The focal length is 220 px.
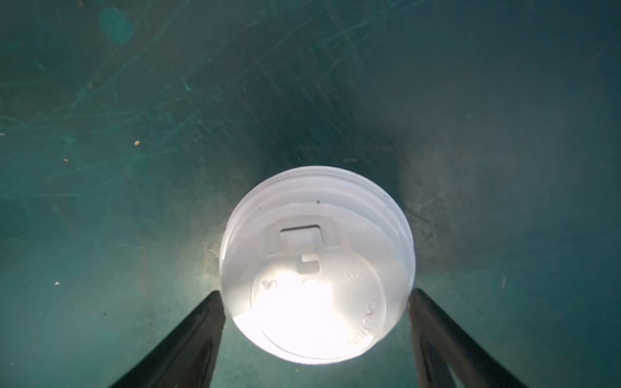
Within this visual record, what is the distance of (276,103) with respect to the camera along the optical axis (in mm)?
92

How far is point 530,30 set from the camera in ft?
0.27

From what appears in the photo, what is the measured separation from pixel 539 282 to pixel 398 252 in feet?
0.28

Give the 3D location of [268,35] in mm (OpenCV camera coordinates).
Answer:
(-16, -56, 85)

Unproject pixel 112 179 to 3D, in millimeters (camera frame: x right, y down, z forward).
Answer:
(-94, -4, 103)

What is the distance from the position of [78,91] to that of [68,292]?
4.08 inches

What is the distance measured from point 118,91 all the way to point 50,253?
9.3cm

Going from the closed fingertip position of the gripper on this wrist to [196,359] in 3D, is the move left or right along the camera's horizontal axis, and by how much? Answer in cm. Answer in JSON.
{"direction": "left", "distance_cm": 4.3}

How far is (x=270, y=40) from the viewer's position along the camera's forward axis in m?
0.09

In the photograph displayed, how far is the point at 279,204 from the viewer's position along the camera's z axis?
0.277 ft

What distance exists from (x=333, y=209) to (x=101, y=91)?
0.358 feet

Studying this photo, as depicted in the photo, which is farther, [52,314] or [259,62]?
[52,314]

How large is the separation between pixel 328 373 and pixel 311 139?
128mm

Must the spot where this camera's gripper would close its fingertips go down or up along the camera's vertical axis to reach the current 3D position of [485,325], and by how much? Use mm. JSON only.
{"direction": "down", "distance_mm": 18}

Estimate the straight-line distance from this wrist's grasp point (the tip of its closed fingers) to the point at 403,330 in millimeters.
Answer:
60

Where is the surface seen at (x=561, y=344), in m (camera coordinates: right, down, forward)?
(0.135, 0.078, 0.116)

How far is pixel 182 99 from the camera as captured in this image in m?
0.09

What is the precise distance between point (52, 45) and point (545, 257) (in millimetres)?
235

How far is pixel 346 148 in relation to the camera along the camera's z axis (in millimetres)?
95

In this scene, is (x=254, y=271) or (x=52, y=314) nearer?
(x=254, y=271)

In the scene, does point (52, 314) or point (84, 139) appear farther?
point (52, 314)

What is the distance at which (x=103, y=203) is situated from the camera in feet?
0.35

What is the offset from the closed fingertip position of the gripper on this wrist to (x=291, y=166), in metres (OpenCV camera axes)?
(-0.009, -0.060, 0.003)

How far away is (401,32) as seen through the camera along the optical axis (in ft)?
0.27

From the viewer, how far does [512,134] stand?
9.1 cm
